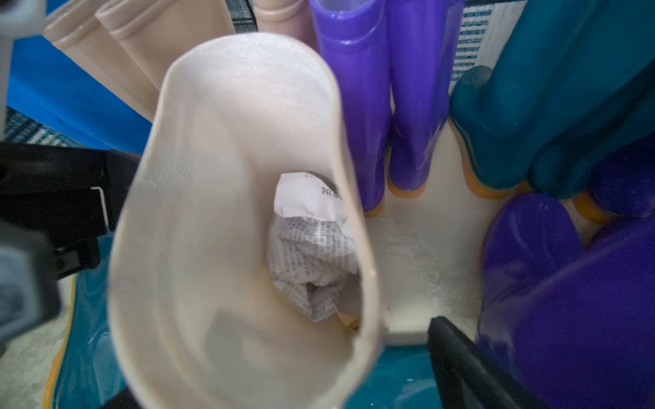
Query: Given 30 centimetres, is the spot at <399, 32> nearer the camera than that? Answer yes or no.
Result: Yes
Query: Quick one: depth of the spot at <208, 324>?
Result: 10.9 centimetres
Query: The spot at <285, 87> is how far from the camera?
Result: 12.7 centimetres
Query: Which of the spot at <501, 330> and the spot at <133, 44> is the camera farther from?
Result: The spot at <133, 44>
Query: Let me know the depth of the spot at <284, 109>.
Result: 13.7 centimetres
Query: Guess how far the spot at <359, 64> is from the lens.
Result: 13.8 centimetres
